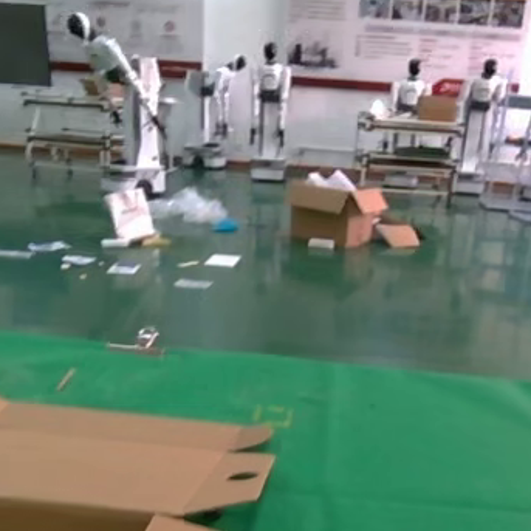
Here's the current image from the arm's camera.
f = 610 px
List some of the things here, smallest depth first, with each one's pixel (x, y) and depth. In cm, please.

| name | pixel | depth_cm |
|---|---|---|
| small cardboard scrap | [129, 209] | 379.3 |
| open cardboard box | [342, 217] | 403.5 |
| flattened cardboard piece | [397, 236] | 438.4 |
| clear plastic bag | [188, 203] | 485.2 |
| white humanoid robot | [143, 164] | 516.7 |
| white humanoid robot | [483, 95] | 542.8 |
| white humanoid robot | [271, 82] | 574.3 |
| white humanoid robot | [212, 89] | 588.6 |

